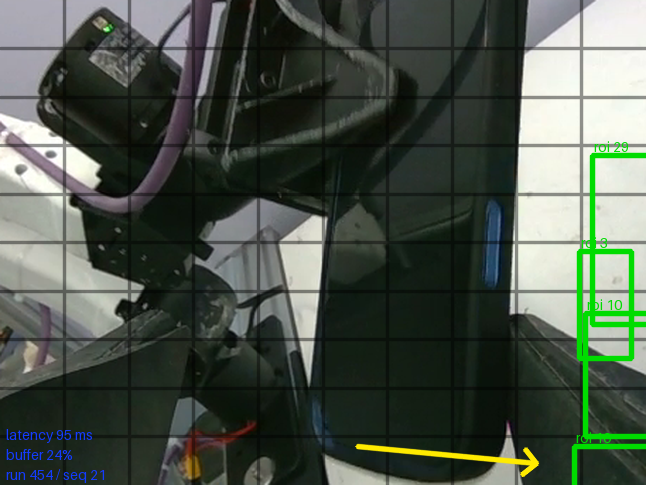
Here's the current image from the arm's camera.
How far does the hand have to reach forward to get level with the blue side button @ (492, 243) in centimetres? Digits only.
0.7
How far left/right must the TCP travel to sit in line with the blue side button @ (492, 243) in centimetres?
right by 3.5
